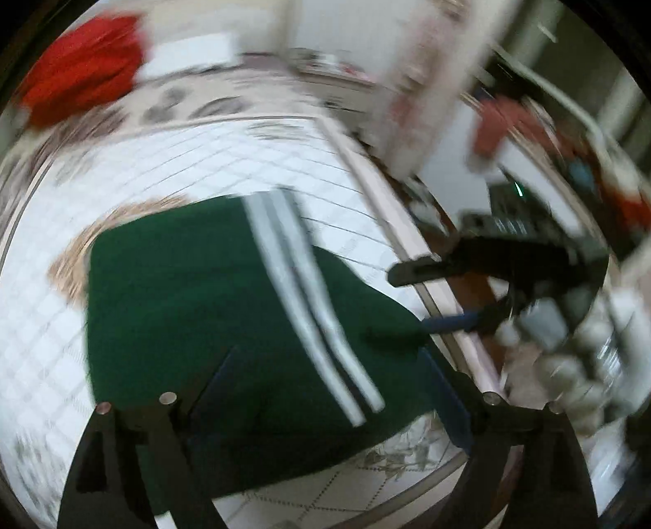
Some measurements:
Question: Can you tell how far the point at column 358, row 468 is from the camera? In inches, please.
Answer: Approximately 8.5 inches

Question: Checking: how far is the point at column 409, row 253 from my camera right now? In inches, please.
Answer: Approximately 17.2 inches

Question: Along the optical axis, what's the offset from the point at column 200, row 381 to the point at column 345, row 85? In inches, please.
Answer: Approximately 44.0 inches

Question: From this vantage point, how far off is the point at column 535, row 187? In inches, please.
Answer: Approximately 29.4 inches

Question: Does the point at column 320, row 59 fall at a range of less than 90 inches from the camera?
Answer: Yes

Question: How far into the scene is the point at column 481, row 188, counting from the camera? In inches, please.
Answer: Approximately 39.2 inches

